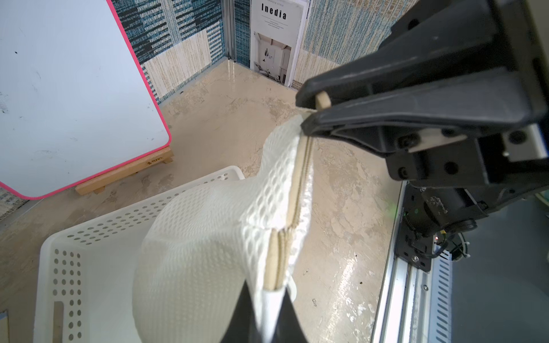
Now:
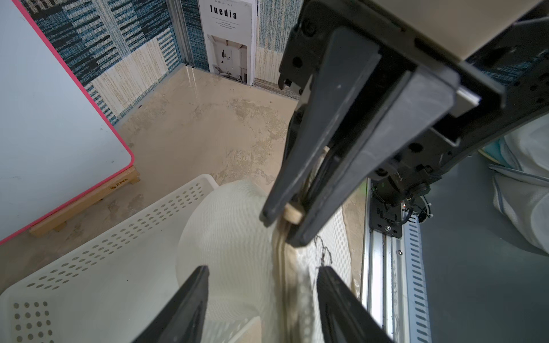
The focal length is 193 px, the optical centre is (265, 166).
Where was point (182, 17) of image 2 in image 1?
[232, 12]
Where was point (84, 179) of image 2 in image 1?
[126, 150]
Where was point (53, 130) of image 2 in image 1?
[109, 101]
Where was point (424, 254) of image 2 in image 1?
[453, 296]
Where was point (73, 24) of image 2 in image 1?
[138, 9]
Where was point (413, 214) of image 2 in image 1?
[446, 250]
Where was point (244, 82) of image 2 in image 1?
[282, 83]
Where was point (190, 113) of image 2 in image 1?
[226, 105]
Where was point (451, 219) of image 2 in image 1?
[491, 264]
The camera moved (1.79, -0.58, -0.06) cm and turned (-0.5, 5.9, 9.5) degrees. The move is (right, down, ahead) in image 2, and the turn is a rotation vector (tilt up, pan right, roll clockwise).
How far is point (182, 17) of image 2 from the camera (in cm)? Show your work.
In image 1: (232, 12)
Lens distortion: small, but non-square pixels can throw off triangulation
Estimated depth: about 64.4 cm
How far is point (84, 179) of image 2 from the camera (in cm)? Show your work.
In image 1: (126, 150)
Lens distortion: small
Without the rotation = (126, 150) rotated by (0.5, -5.9, -9.5) degrees = (92, 174)
Shift in x = 92 - 84 = 8 px, too small to triangulate
Estimated depth: about 35.8 cm
